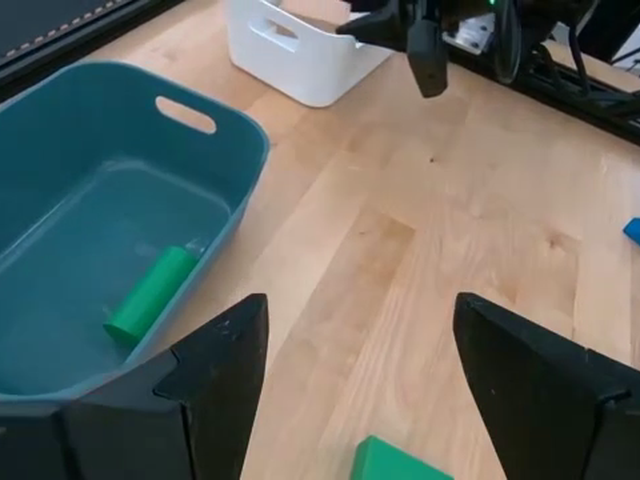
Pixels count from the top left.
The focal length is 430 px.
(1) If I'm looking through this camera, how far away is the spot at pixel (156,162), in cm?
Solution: Approximately 32.8 cm.
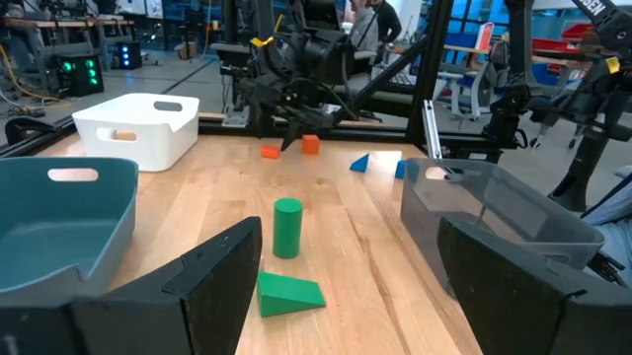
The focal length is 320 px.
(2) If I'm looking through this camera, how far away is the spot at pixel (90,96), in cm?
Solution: Approximately 359.5 cm.
